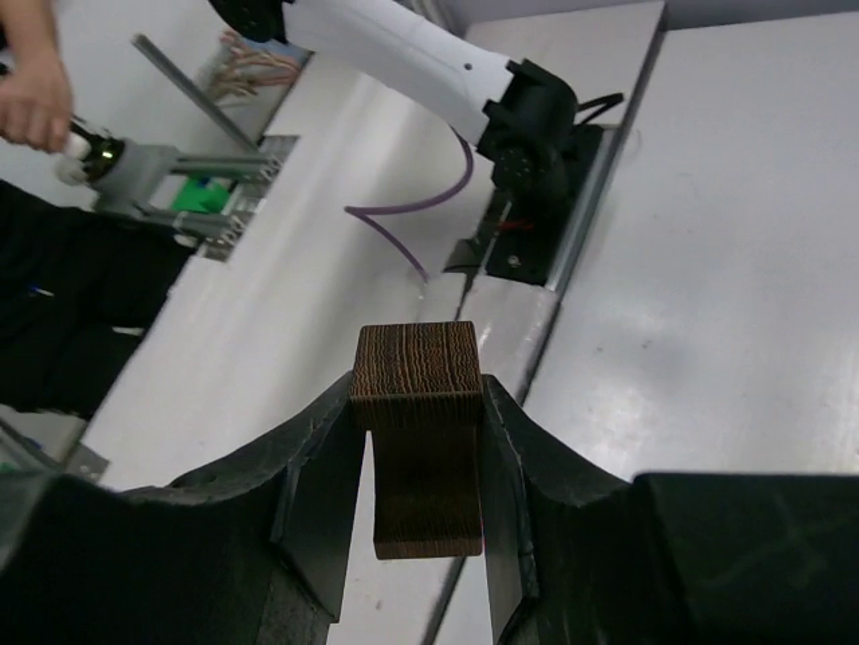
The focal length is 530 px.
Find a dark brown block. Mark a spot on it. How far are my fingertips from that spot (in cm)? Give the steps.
Where the fingertips would meet: pixel (421, 385), depth ≈ 14.9 cm
Dark brown block: pixel (416, 386), depth ≈ 12.3 cm
Ahead = object depth - fingertip depth = 12.3 - 14.9 = -2.6 cm
Right of the fingertips ≈ 0.0 cm
Down from the fingertips ≈ -0.3 cm
Distance = √(ahead² + right² + down²) = √((-2.6)² + 0.0² + (-0.3)²) = 2.6 cm
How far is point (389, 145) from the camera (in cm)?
73.0
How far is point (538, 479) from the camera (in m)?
0.08
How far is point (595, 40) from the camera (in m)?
0.64
